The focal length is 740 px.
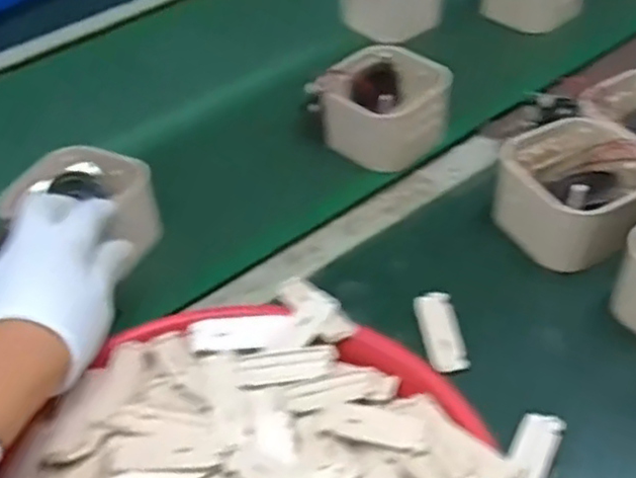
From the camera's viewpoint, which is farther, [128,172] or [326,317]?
[128,172]

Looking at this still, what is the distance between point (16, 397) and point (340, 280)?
0.228 metres

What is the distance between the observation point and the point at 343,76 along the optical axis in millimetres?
620

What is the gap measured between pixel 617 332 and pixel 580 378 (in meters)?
0.045

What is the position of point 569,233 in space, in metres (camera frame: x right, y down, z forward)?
(0.170, -0.004, 0.503)

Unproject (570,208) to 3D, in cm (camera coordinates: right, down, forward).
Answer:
(17.0, -2.1, 50.0)

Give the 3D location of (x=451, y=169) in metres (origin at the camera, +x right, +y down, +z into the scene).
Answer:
(0.108, -0.056, 0.598)

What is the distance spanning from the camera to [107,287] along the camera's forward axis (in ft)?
1.468

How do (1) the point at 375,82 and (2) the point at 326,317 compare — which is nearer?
(2) the point at 326,317

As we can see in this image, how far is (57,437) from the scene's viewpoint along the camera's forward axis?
408mm

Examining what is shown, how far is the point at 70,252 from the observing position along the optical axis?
441 mm

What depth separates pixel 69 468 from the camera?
1.312 feet

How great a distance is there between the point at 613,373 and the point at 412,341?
127mm

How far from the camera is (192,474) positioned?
39.7 cm

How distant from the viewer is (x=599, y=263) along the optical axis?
1.710 ft

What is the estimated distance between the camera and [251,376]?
0.437 m

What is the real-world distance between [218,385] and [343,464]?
8.6 centimetres

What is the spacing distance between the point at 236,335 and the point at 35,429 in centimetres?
12.5

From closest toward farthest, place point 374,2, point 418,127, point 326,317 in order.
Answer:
point 326,317 < point 418,127 < point 374,2

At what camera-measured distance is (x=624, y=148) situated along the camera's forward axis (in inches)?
20.56

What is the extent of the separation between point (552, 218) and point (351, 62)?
224 mm

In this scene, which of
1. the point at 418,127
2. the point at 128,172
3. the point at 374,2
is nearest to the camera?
the point at 128,172

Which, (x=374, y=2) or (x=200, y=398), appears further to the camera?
(x=374, y=2)
